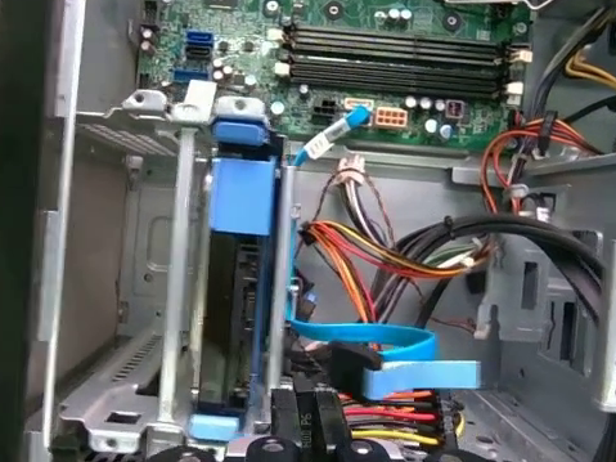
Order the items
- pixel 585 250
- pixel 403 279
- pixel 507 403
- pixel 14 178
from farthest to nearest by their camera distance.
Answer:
pixel 507 403, pixel 403 279, pixel 585 250, pixel 14 178

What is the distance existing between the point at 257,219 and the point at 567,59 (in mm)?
236

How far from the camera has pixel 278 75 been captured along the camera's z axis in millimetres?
299

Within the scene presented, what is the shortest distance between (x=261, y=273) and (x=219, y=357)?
34 mm

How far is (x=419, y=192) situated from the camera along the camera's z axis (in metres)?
0.335

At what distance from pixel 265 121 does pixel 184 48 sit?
6.36 inches

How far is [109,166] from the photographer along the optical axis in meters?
0.284

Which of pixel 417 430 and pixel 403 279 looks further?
pixel 403 279

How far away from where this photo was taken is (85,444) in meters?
0.175

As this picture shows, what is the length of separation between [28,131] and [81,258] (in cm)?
10.1

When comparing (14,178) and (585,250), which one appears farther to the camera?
(585,250)

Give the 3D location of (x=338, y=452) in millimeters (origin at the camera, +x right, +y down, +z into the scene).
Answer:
(7, 48, 112)

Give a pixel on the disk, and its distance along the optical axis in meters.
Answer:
[241, 286], 0.184 meters

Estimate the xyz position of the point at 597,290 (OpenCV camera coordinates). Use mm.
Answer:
(122, 25, 224)

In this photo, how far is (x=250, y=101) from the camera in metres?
0.177

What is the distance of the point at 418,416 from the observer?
0.167m

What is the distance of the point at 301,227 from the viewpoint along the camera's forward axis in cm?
30.6

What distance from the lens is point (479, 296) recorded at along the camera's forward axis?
345 millimetres
